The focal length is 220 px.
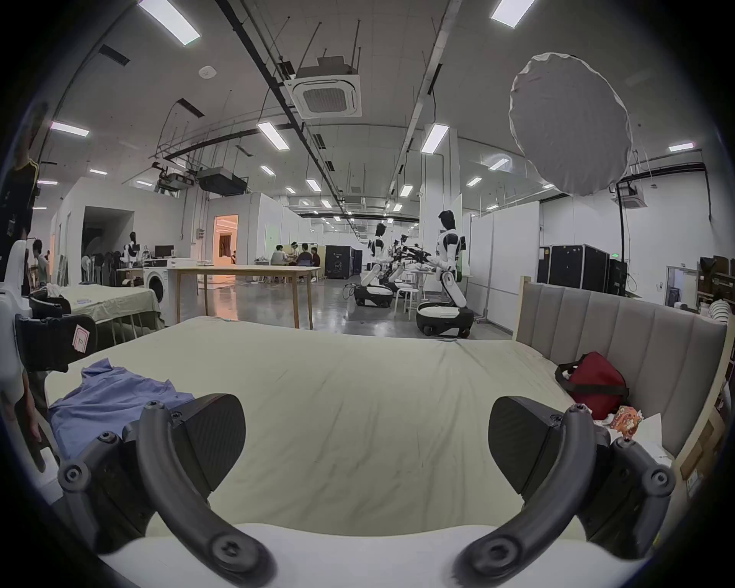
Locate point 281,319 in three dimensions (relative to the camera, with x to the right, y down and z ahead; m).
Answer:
(-1.329, 0.385, 3.180)

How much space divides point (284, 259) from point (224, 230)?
305.1 centimetres

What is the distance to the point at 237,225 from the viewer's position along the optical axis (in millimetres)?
6329

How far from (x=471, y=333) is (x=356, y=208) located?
7149 millimetres

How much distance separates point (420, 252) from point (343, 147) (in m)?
6.500

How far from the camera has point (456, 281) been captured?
2565mm

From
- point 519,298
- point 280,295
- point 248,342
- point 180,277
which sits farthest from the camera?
point 280,295

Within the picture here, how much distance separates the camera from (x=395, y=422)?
0.467 m

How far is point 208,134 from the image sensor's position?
4032 millimetres

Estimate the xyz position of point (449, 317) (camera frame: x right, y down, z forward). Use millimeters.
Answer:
(951, 265, 2388)

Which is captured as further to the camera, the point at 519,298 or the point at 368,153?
the point at 368,153

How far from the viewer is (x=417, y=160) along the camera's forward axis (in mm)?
6372

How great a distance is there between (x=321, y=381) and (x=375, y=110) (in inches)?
254.25

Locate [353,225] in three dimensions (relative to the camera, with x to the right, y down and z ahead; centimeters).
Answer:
(-52.0, -261.9, 799.0)

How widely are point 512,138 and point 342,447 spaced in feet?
25.723

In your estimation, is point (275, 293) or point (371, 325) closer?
point (371, 325)

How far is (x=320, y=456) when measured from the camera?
344 mm

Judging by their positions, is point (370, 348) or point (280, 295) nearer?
point (370, 348)

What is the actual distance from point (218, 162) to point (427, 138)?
23.957ft

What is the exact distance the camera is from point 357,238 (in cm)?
809.1

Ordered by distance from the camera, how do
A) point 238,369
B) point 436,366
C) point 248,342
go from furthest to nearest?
point 248,342, point 436,366, point 238,369

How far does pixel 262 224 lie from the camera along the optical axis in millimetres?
6562

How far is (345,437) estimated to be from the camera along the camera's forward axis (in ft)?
1.334
